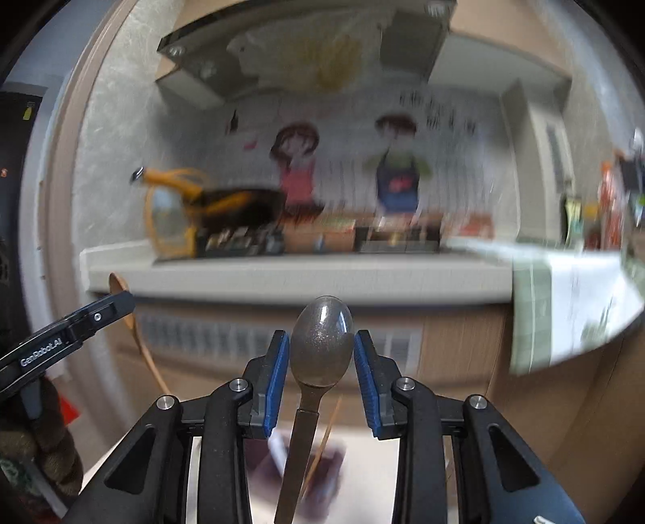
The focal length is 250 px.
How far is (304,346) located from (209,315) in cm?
34.1

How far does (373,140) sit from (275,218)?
0.493 m

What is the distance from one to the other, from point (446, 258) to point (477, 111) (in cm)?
88.0

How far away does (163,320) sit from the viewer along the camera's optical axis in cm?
43.0

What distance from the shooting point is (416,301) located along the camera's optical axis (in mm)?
323

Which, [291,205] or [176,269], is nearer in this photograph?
[176,269]

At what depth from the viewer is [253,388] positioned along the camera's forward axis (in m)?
0.080

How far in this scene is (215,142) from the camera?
0.910m

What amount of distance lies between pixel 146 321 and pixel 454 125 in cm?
118.0

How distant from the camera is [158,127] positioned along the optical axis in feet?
2.116

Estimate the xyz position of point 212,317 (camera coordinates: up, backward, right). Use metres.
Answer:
(-0.078, -0.407, -0.193)

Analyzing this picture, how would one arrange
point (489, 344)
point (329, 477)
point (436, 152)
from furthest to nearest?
point (436, 152), point (489, 344), point (329, 477)

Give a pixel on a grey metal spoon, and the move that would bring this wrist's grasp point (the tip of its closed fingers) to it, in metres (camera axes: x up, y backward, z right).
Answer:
[322, 346], offset (-0.001, 0.004, 0.000)

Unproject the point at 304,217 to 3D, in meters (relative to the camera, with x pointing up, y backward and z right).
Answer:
(0.210, -0.913, -0.061)

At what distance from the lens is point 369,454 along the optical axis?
0.342 m

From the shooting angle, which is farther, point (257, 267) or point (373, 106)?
point (373, 106)

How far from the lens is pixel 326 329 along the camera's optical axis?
131mm

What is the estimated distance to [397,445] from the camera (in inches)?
13.92
